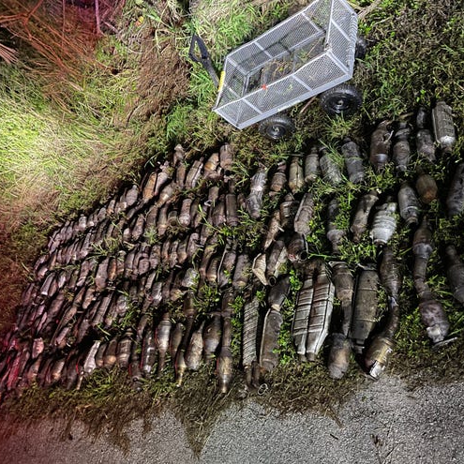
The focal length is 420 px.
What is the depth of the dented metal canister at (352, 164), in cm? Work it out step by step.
Opposite edges: (347, 138), (358, 183)
True size ≈ 34.9 cm
Size in pixels = sqrt((358 - 347)^2 + (183 - 138)^2) = 46 px
Distance from the camera = focal length * true size / size in pixels = 420 * 34.9 / 46 = 318.7 cm
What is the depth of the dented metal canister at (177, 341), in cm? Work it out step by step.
Opposite edges: (180, 322), (172, 359)
True size ≈ 32.1 cm
Size in pixels = sqrt((180 - 172)^2 + (359 - 322)^2) = 38 px
Distance from the camera = focal length * true size / size in pixels = 420 * 32.1 / 38 = 354.8 cm
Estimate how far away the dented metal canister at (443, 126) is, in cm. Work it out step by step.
Opposite edges: (440, 101), (446, 152)
True size ≈ 35.3 cm
Size in pixels = sqrt((446 - 440)^2 + (152 - 101)^2) = 51 px
Distance from the camera = focal length * true size / size in pixels = 420 * 35.3 / 51 = 290.7 cm
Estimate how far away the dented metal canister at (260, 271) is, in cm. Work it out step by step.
Opposite edges: (261, 252), (264, 285)
True size ≈ 25.1 cm
Size in pixels = sqrt((264 - 261)^2 + (285 - 252)^2) = 33 px
Distance from the camera = focal length * true size / size in pixels = 420 * 25.1 / 33 = 319.5 cm
